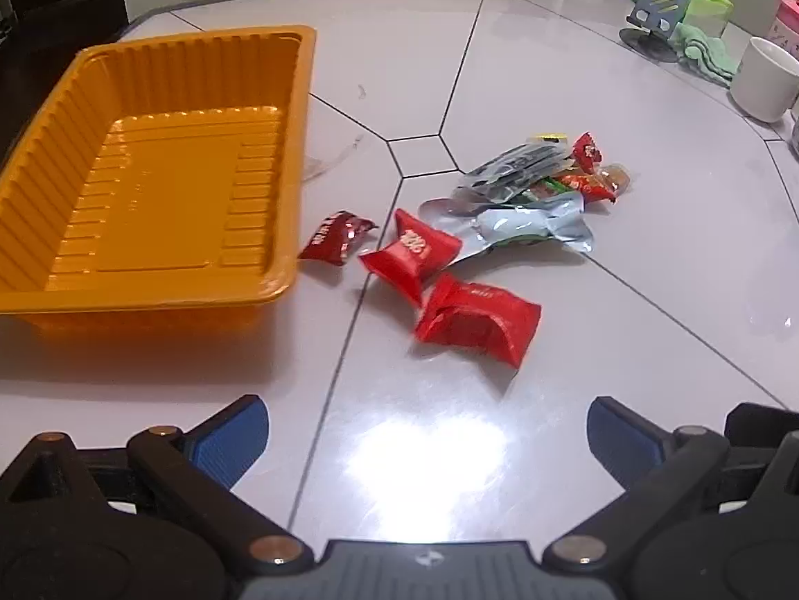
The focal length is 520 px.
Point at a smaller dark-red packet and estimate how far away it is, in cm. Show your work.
Position in the image: (334, 237)
Endpoints: (317, 262), (357, 215)
Size in pixels = sqrt((357 - 317)^2 + (262 - 215)^2) = 62 px
Real size ≈ 4.0 cm
Distance = focal length * real size / size in pixels = 520 * 4.0 / 62 = 33.5 cm
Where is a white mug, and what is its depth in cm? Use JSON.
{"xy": [768, 80], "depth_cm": 48.0}
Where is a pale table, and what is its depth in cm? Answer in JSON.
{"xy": [684, 266], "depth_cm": 36.1}
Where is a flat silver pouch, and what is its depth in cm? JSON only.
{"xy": [529, 227], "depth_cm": 33.0}
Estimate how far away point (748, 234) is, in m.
0.395
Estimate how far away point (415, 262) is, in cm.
29.6
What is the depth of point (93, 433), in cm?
23.6
